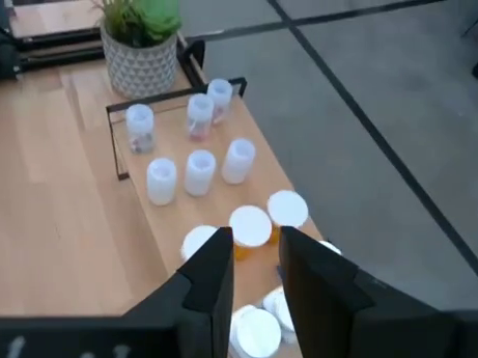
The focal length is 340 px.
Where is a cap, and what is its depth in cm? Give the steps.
Location: (286, 203)
Opposite edges: (268, 209), (307, 209)
Apparent size = 307 − 268 = 39 px
Actual size ≈ 4.4 cm
Distance = focal length × actual size / apparent size = 340 × 4.4 / 39 = 38.4 cm
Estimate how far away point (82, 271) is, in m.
0.50
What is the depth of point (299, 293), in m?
0.09
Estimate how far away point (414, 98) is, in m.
2.02
